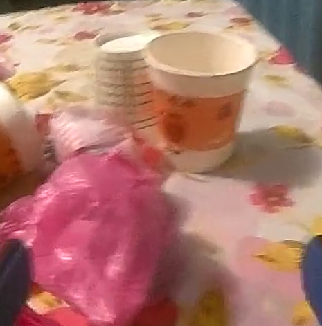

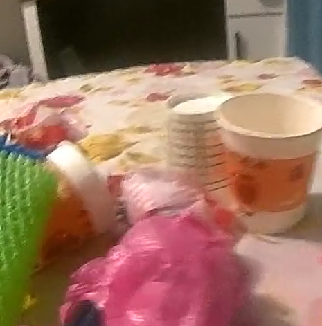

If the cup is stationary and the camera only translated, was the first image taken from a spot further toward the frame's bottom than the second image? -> Yes
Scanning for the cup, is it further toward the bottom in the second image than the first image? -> Yes
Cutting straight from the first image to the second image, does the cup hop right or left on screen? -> Right
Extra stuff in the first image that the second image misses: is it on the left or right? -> Right
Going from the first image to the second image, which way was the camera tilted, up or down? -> Up
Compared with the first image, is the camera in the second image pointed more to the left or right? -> Left
